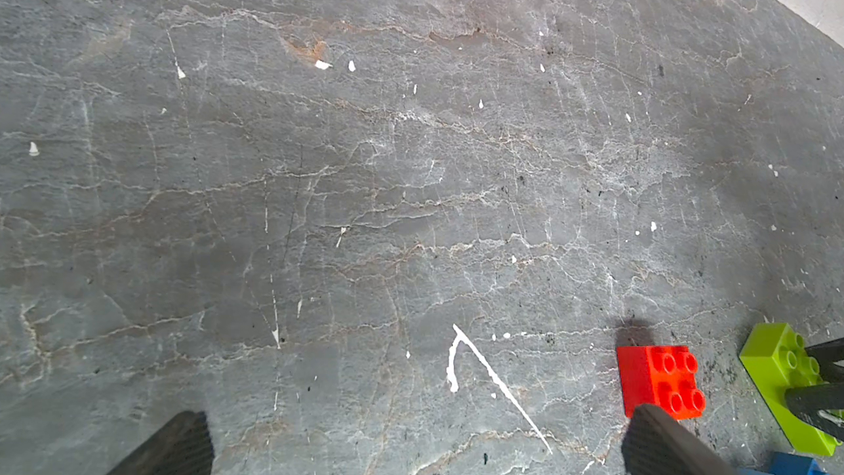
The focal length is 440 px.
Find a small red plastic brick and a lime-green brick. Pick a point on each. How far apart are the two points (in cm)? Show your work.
Small red plastic brick: at (658, 369), depth ≈ 21.7 cm
Lime-green brick: at (776, 359), depth ≈ 25.7 cm
Difference in the image plane ≈ 9.1 cm
Depth difference = 25.7 - 21.7 = 4.0 cm
Total distance = √(difference in the image plane² + depth difference²) = √(9.1² + 4.0²) = 9.9 cm
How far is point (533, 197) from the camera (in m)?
0.235
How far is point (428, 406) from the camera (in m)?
0.178
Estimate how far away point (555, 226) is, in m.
0.236
